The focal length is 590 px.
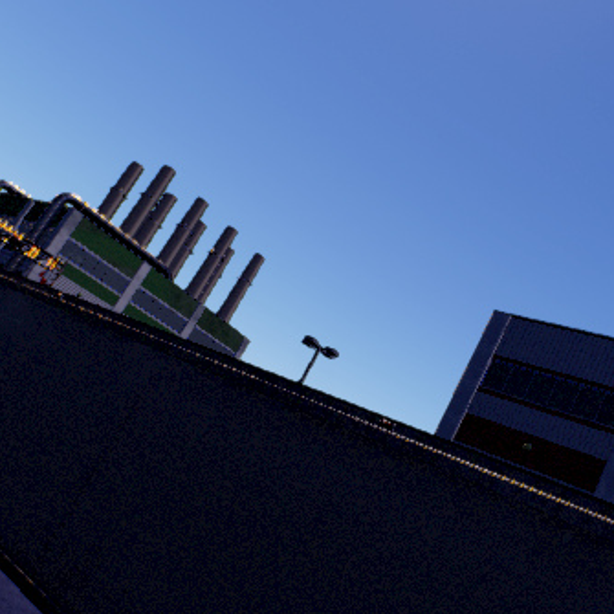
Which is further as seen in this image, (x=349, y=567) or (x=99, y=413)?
(x=99, y=413)

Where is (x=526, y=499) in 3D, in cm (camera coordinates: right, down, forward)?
(148, 130, 364)

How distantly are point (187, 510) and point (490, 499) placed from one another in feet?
9.11

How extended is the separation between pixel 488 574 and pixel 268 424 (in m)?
2.40

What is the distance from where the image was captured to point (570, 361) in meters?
25.6

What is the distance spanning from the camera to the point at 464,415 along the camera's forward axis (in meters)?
27.2

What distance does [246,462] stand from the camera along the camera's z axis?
5.18 m

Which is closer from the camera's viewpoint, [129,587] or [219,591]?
[219,591]

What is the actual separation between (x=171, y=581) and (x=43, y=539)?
185 centimetres

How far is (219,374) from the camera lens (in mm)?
5946

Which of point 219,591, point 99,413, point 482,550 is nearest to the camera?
point 482,550

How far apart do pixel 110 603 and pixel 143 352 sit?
2.62 m

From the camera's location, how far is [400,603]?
3760 mm

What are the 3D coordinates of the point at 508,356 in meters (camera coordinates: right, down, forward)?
(9.96, 2.51, 27.57)

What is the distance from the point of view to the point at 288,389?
5.41m

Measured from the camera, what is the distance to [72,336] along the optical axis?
25.4 feet

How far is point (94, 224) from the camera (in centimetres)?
5940

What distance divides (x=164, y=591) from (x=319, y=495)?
161cm

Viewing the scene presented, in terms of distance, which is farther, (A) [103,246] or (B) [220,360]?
(A) [103,246]

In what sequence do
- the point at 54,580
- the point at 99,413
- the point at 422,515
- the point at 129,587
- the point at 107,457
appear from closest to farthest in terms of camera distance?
1. the point at 422,515
2. the point at 129,587
3. the point at 54,580
4. the point at 107,457
5. the point at 99,413

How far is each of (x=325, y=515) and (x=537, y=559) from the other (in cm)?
169

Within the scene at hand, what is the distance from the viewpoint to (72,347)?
763cm

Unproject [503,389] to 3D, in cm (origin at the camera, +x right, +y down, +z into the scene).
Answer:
(950, 406, 2691)
